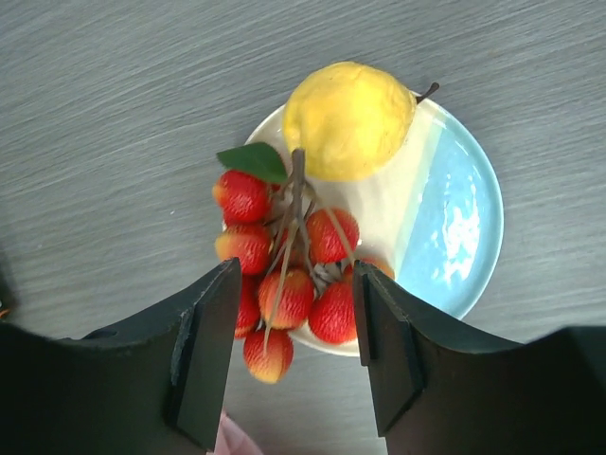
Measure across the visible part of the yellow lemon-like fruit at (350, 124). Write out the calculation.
True size ≈ 6.9 cm
Endpoints: (305, 79), (387, 161)
Size in the image = sqrt((387 - 305)^2 + (161 - 79)^2) = 116 px
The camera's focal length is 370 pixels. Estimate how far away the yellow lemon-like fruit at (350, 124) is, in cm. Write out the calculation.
Depth = focal length * true size / size in the image = 370 * 6.9 / 116 = 22.0 cm
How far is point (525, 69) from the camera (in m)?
0.249
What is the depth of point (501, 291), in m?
0.276
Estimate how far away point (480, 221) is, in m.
0.264
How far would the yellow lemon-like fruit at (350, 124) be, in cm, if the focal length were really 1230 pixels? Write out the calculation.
Depth = focal length * true size / size in the image = 1230 * 6.9 / 116 = 73.2 cm
